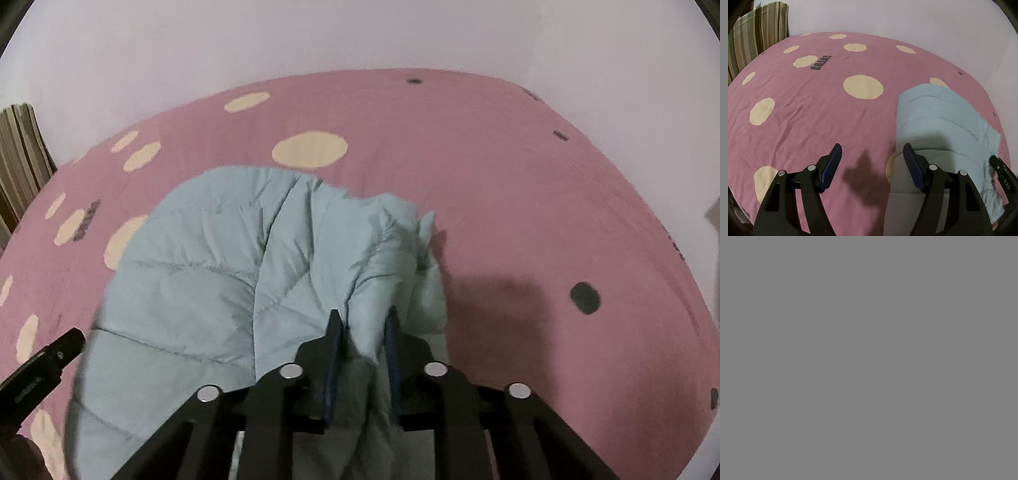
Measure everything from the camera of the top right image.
**Any idea how far the point at (x=845, y=187) is from the sheet @ (x=800, y=108)? I need it in cm. A rough figure will do.**
18 centimeters

**is the point at (x=855, y=170) more distant from the lens than the sheet @ (x=800, y=108)
(yes/no)**
no

**Which is the more distant of the point at (x=890, y=46) and the point at (x=864, y=214)?**
the point at (x=890, y=46)

**camera to the point at (x=885, y=104) distance pls
I need it in cm. A rough figure will do.**
25 centimeters

**distance from camera to the point at (x=857, y=120)? I need it in cm. A rough figure will do.**
22 centimeters

**Say the depth of the point at (x=880, y=24). I need it in cm. A rough figure will do.**
53 centimeters

**What is the distance between the camera and the point at (x=845, y=187)? I need it in cm. A rough figure will do.**
15 centimeters

**How far does the point at (x=890, y=46) sit from the point at (x=880, y=24)? I need it in cm. A rough figure will do.**
24 centimeters

